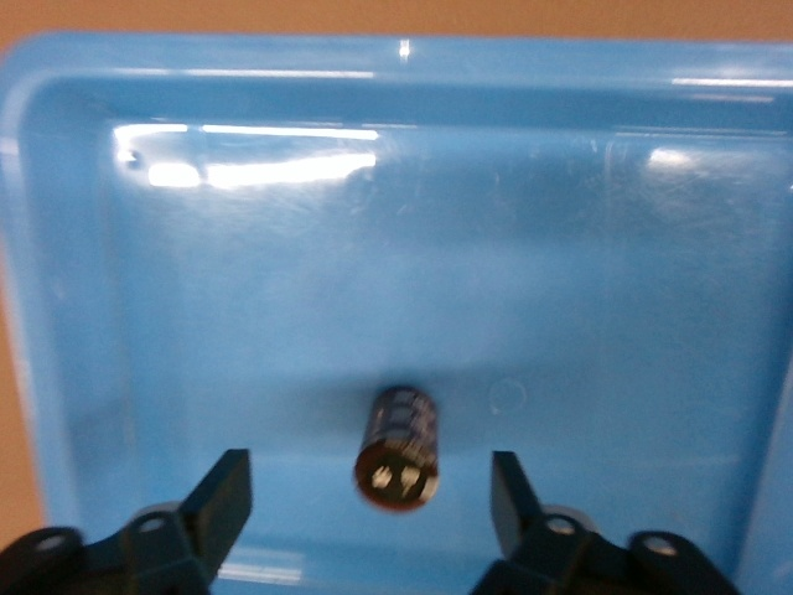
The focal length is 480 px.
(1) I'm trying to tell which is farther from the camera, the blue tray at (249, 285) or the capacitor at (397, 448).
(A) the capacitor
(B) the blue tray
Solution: B
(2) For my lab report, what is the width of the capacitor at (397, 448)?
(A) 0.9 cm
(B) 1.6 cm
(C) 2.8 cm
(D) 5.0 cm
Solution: C
